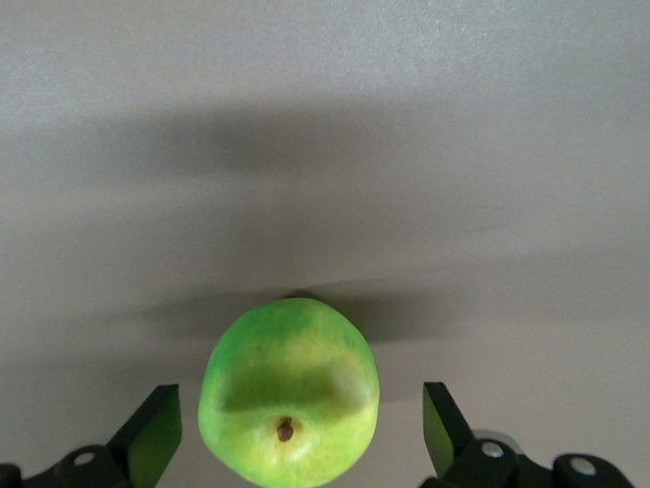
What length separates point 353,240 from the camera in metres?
0.20

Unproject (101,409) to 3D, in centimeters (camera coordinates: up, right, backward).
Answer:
(-10.0, -13.5, -25.0)

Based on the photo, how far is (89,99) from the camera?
185 mm

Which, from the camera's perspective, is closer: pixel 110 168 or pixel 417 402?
pixel 110 168

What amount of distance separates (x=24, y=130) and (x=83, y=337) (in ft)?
0.37

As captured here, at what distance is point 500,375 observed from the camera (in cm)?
22.9

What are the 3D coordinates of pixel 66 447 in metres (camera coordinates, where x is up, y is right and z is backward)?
(-0.130, -0.164, -0.263)

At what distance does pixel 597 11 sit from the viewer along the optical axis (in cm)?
16.4

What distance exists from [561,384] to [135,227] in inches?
9.67

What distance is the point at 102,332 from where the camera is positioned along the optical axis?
0.755 ft

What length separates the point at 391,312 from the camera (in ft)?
0.71

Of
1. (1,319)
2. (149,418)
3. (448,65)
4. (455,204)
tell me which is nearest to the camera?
(149,418)

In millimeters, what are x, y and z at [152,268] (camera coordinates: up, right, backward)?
(-13, -90, -215)

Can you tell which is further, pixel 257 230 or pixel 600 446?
pixel 600 446

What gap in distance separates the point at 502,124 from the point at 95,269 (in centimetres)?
21.2

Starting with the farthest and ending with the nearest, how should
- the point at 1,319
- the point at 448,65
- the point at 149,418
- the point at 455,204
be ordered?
the point at 1,319, the point at 455,204, the point at 448,65, the point at 149,418

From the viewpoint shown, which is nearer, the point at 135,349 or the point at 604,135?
the point at 604,135

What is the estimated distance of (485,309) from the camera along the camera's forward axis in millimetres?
215

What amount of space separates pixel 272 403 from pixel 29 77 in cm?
17.8

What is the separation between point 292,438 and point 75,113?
0.17 metres

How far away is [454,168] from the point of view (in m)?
0.19

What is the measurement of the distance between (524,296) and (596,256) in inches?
1.52

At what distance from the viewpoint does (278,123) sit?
186mm
